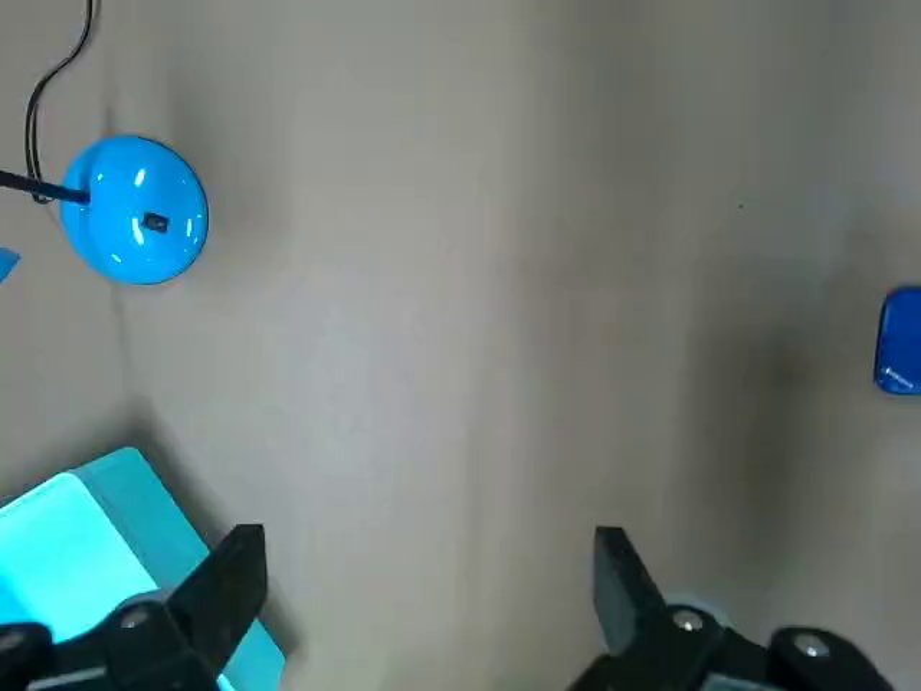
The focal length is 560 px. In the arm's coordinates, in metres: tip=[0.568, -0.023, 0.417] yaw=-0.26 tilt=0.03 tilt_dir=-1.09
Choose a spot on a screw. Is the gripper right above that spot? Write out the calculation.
Screw: pixel (810, 644)
Where the gripper would land: (453, 341)
Gap right in the image ~ 0.064 m
Gap up in the image ~ 0.014 m (as if seen from straight overhead; perspective puts the point's pixel below the landing spot)
Image right, in the arm's axes = (cos(yaw), sin(yaw)) = (cos(-0.26), sin(-0.26)) = (0.966, -0.257)
Image up, in the arm's axes = (-sin(yaw), cos(yaw)) = (0.257, 0.966)
Move = gap right * image right + gap up * image up = 0.064 * (0.966, -0.257) + 0.014 * (0.257, 0.966) = (0.065, -0.003) m
Target = tip + move = (0.568, -0.023) + (0.065, -0.003) = (0.633, -0.026) m
Length of the move = sqrt(0.065**2 + (-0.003)**2) = 0.065 m
Lined up (within 0.02 m)? 0.065 >= 0.02, so no
